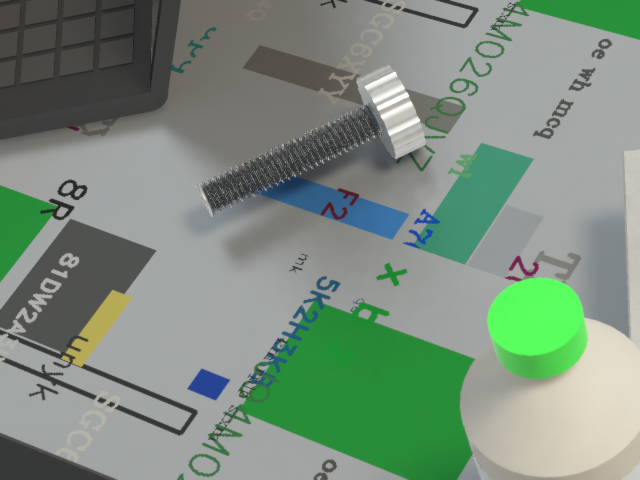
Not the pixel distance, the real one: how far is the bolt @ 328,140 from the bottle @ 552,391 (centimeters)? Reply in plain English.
Looks like 25.3 centimeters.

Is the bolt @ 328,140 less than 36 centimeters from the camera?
Nope.

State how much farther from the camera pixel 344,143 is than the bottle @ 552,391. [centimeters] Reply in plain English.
Pixel 344,143 is farther by 23.0 centimeters.

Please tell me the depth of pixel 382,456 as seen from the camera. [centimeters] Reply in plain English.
Approximately 82.2 centimeters.

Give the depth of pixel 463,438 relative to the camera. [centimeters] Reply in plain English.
81.8 centimeters, roughly.

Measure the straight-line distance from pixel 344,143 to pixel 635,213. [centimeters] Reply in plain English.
Best guess: 14.8 centimeters.

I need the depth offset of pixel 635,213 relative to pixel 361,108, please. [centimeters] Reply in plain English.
-13.3 centimeters.

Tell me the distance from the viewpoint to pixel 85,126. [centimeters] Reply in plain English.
97.1 centimeters from the camera.

